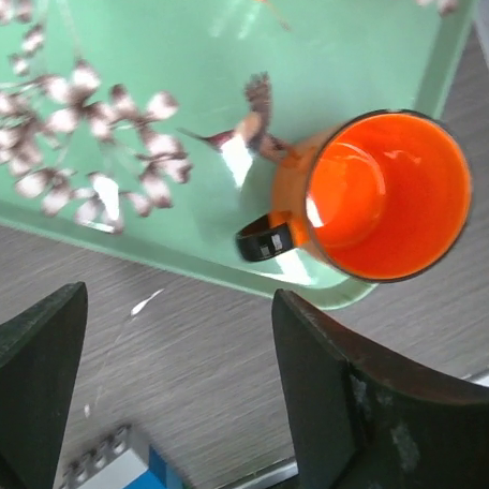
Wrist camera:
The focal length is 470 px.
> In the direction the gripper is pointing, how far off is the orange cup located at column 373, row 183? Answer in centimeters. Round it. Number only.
15
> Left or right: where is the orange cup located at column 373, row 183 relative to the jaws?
right
